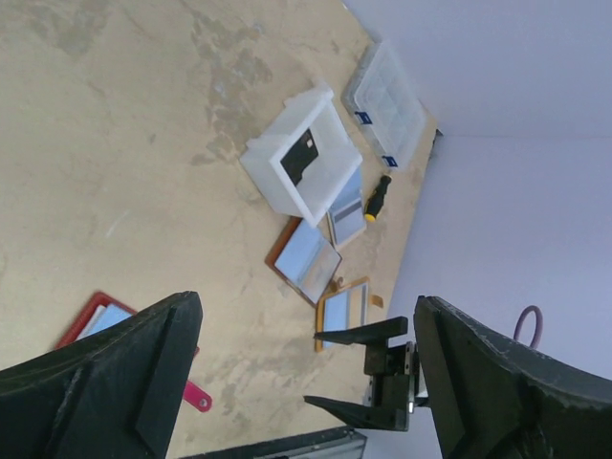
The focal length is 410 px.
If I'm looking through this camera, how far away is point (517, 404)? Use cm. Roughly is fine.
Depth: 7 cm.
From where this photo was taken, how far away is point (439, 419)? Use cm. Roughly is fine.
Point (439, 419) sits about 11 cm away.
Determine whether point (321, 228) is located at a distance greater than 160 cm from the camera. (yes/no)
No
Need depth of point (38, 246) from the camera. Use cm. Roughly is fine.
Depth: 39 cm.
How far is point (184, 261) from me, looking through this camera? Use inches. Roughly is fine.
Looks like 20 in.
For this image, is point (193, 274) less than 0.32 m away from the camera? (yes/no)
No
